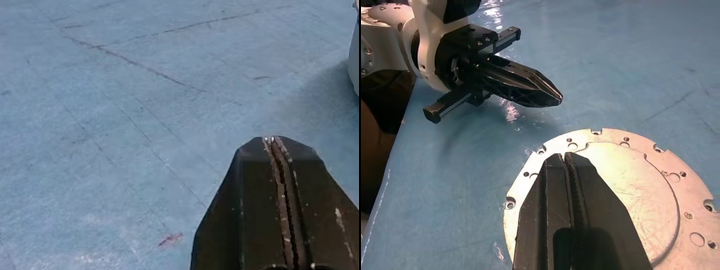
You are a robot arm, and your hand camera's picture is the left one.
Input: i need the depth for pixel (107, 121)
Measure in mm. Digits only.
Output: 157
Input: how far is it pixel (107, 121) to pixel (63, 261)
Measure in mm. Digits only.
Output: 58
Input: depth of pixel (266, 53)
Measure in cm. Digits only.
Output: 19.0
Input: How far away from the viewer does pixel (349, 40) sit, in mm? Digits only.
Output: 199
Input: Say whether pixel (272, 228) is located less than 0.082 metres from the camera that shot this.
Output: yes
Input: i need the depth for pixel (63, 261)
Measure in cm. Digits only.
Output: 11.6
